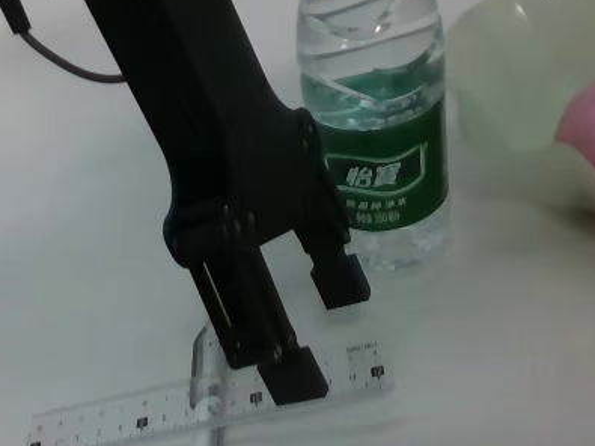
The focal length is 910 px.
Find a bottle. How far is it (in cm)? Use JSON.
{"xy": [369, 21], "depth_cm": 34.8}
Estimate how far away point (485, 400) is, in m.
0.362
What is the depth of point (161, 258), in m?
0.472
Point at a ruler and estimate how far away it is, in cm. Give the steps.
Location: (155, 413)
Opposite edges: (27, 441), (385, 366)
Apparent span = sqrt((385 - 27)**2 + (441 - 366)**2) = 366 px
Real span ~ 15.7 cm
Distance from the camera = focal length * real span / apparent span = 910 * 15.7 / 366 = 39.0 cm
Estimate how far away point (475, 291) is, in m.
0.407
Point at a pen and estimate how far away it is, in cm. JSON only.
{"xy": [208, 365], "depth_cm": 39.4}
